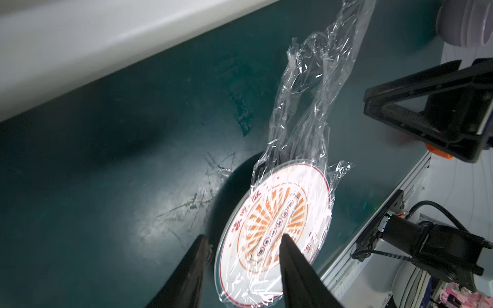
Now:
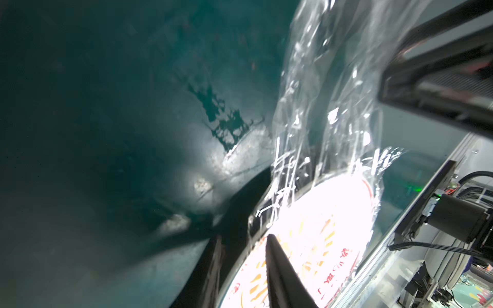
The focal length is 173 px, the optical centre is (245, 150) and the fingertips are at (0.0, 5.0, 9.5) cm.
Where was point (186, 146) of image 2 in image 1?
[226, 126]
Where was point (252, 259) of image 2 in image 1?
[249, 209]
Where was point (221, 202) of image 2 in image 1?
[236, 164]
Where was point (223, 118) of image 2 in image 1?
[244, 116]
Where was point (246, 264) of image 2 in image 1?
[245, 209]
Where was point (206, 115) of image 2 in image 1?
[237, 112]
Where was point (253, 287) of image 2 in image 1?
[248, 234]
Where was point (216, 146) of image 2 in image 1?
[239, 130]
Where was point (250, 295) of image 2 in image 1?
[246, 241]
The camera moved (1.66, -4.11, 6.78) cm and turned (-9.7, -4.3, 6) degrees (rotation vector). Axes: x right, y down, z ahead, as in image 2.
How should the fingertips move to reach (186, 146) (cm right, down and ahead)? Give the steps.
Same point in image 1: (226, 126)
Lens distortion: small
Without the rotation = (226, 126) rotated by (9.7, 4.3, -6) degrees = (235, 97)
Parallax in x = 235 - 186 = 49 px
Pixels from centre = 235 - 245 = -10 px
Depth = (focal length × move right - pixels from centre × move ahead) / parallax = (173 × 1.66 - (-10) × 6.78) / 49 = (287.18 - (-67.8)) / 49 = 354.98 / 49 = 7.2 cm
Right of the camera = (x - centre x) × depth / focal length = (186 - 245) × 7.2 / 173 = -2.5 cm
Down from the camera = (y - centre y) × depth / focal length = (146 - 150) × 7.2 / 173 = -0.2 cm
Offset = (right, down, depth) - fingertips = (-2.5, -0.2, 7.2) - (0.0, 5.0, 9.5) = (-2.5, -5.2, -2.3) cm
Between the fingers? no
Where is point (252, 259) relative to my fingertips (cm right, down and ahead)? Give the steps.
Same point in image 1: (249, 209)
Lens distortion: small
Without the rotation = (249, 209) rotated by (9.7, 4.3, -6) degrees = (266, 177)
Parallax in y = 177 - 259 = -82 px
Pixels from centre = 177 - 150 = 27 px
Depth = (focal length × move down - pixels from centre × move ahead) / parallax = (173 × (-4.11) - 27 × 6.78) / (-82) = (-711.03 - 183.06) / (-82) = -894.09 / (-82) = 10.9 cm
Right of the camera ≈ 0.5 cm
Down from the camera ≈ 6.5 cm
Offset = (right, down, depth) - fingertips = (0.5, 6.5, 10.9) - (0.0, 5.0, 9.5) = (0.5, 1.5, 1.4) cm
Between the fingers? no
